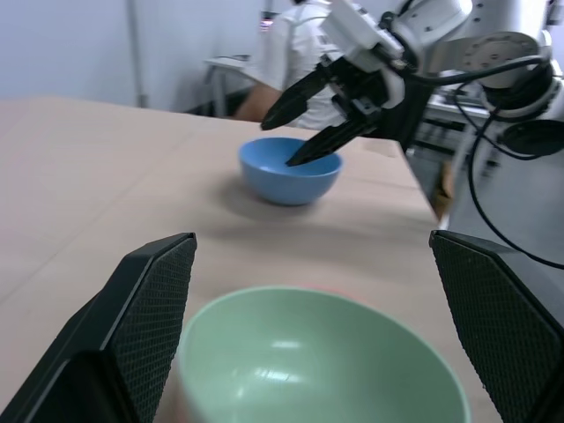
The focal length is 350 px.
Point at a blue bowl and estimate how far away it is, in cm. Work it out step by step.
Pixel: (269, 180)
Opposite edges: (242, 171), (338, 171)
Apparent size = 338 - 242 = 96 px
Physical size ~ 11.0 cm
Distance from the camera = focal length * physical size / apparent size = 350 * 11.0 / 96 = 40.1 cm
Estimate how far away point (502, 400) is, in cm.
6.9
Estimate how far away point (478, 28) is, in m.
0.30
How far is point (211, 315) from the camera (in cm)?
20.8
